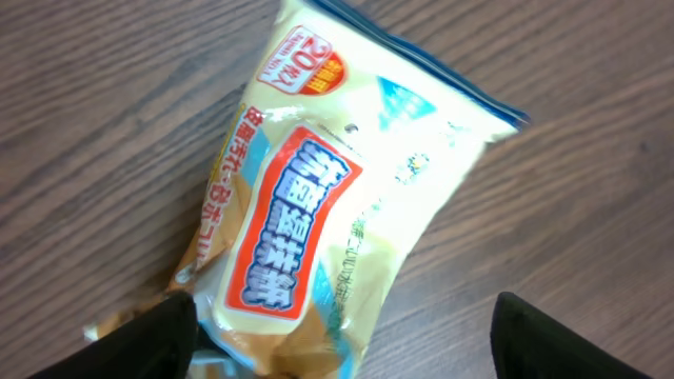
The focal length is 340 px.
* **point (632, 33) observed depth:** 21.7 centimeters.
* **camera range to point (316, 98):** 14.8 centimeters.
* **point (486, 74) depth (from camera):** 20.5 centimeters.
